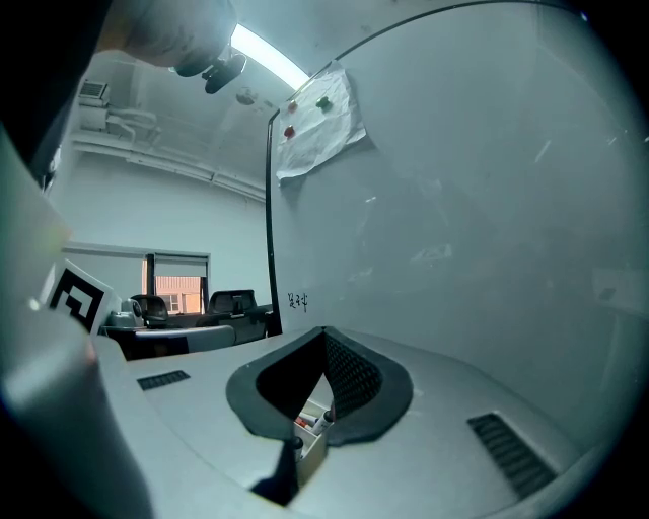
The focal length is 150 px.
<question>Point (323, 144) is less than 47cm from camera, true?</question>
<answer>Yes</answer>
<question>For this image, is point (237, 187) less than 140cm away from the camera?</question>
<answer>No</answer>
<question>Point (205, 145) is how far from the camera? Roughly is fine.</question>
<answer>164cm</answer>
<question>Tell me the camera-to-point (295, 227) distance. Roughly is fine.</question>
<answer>25cm</answer>
